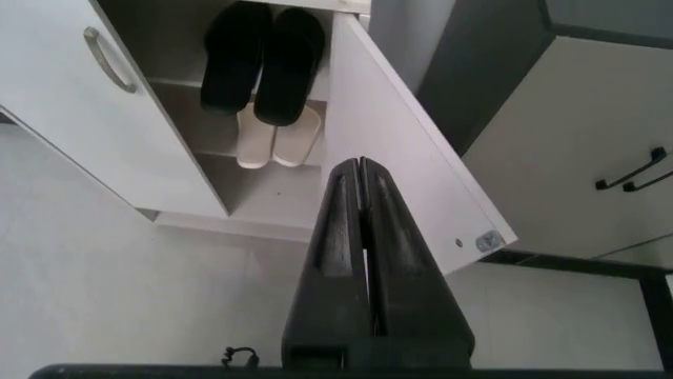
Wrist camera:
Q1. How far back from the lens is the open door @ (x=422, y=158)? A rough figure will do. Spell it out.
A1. twelve inches

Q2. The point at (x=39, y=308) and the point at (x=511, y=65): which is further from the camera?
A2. the point at (x=39, y=308)

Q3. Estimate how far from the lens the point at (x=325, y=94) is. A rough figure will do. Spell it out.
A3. twenty-three inches

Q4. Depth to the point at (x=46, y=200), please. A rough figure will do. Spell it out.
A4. forty-five inches

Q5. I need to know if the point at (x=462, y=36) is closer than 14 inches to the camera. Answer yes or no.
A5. no

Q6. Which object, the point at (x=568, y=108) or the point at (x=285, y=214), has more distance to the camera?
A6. the point at (x=285, y=214)

